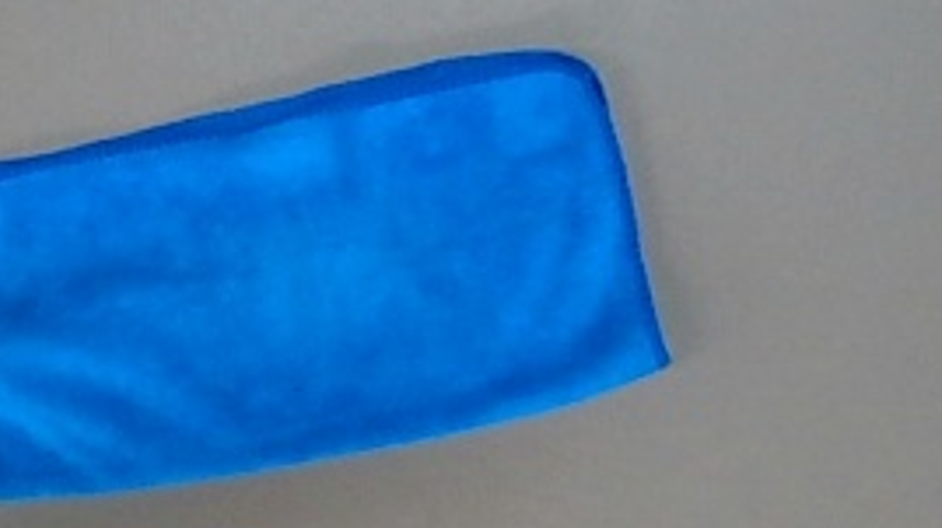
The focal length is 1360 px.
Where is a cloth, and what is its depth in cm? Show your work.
Position in the image: (386, 257)
Edges: (231, 111), (282, 467)
Size in the image = √((282 − 231)² + (467 − 111)²) = 360 px
Real size ≈ 15.2 cm
Distance = focal length × real size / size in the image = 1360 × 15.2 / 360 = 57.4 cm
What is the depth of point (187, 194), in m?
0.555
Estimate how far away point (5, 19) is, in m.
0.544
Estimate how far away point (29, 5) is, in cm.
54.3
